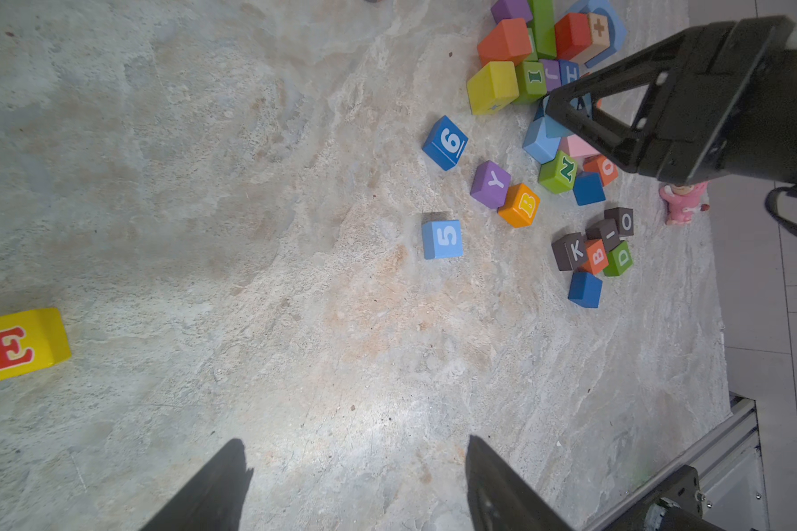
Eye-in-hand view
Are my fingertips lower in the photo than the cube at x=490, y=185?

Yes.

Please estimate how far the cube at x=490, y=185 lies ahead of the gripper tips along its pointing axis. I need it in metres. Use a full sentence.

Along the tool axis, the cube at x=490, y=185 sits beyond the tool tip by 0.216 metres.

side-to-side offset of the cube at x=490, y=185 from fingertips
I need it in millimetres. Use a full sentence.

To be in line with the cube at x=490, y=185, the fingertips should slide 120 millimetres to the right.

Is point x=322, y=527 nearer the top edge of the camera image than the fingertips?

No.

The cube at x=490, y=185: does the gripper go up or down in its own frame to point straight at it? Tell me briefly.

It's up in the gripper's frame.

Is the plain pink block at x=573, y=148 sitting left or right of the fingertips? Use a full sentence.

To line up with the plain pink block at x=573, y=148, the gripper must shift right.

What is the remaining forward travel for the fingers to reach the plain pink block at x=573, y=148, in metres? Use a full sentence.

Moving straight along its axis, the tool tip reaches the level of the plain pink block at x=573, y=148 after 0.275 metres.

